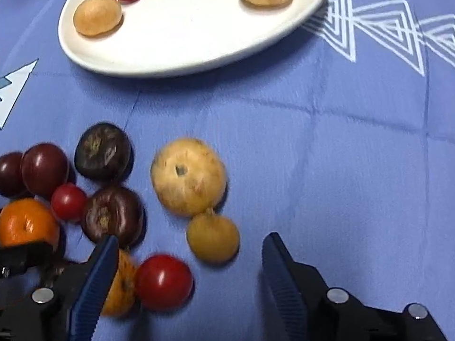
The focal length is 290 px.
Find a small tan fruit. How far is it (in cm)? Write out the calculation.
Location: (211, 237)
Edges: (187, 228), (238, 249)
Apparent span = √((238 − 187)² + (249 − 228)²) = 55 px
Real span ≈ 3.0 cm
Depth = focal length × real span ÷ apparent span = 290 × 3.0 ÷ 55 = 15.8 cm
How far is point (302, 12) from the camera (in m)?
0.162
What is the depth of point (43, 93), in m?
0.258
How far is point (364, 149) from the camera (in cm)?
15.6
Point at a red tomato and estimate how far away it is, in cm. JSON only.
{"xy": [164, 282], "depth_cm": 14.0}
